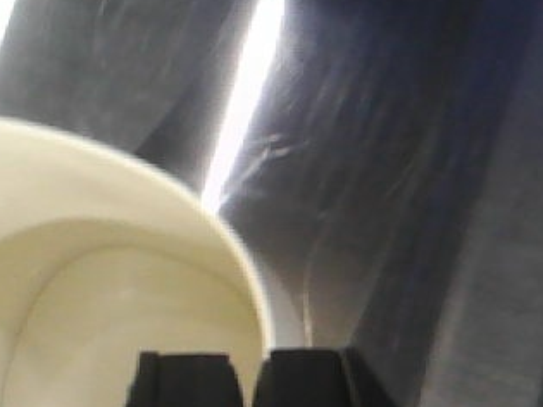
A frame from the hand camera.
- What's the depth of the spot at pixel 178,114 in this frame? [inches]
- About 13 inches.
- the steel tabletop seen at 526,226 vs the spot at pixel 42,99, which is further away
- The spot at pixel 42,99.
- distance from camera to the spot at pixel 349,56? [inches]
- About 12 inches.
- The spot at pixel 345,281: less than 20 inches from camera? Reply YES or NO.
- YES.
